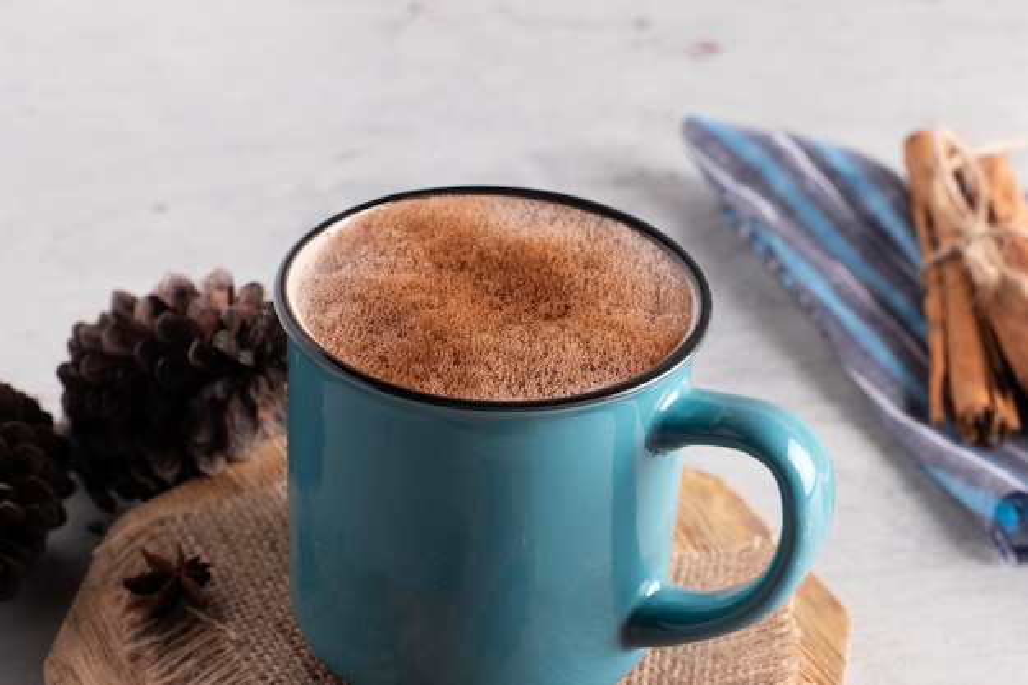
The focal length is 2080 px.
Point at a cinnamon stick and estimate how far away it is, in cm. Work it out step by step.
Location: (953, 316)
Endpoints: (913, 135), (986, 444)
Apparent span = √((986 − 913)² + (444 − 135)²) = 318 px
Real span ≈ 8.4 cm
Distance from the camera = focal length × real span / apparent span = 2080 × 8.4 / 318 = 54.9 cm
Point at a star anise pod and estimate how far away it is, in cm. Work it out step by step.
Location: (171, 580)
Endpoints: (122, 583), (209, 579)
Apparent span = √((209 − 122)² + (583 − 579)²) = 87 px
Real span ≈ 1.9 cm
Distance from the camera = focal length × real span / apparent span = 2080 × 1.9 / 87 = 45.4 cm
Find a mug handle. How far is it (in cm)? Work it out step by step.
Location: (798, 514)
Endpoints: (700, 639), (772, 406)
Apparent span = √((772 − 700)² + (639 − 406)²) = 244 px
Real span ≈ 4.6 cm
Distance from the camera = focal length × real span / apparent span = 2080 × 4.6 / 244 = 39.2 cm
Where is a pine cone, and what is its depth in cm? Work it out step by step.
Location: (173, 385)
Endpoints: (73, 467), (271, 306)
Apparent span = √((271 − 73)² + (467 − 306)²) = 255 px
Real span ≈ 5.8 cm
Distance from the camera = focal length × real span / apparent span = 2080 × 5.8 / 255 = 47.3 cm
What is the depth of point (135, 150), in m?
0.665
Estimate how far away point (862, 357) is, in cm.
56.3
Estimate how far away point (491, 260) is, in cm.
41.3
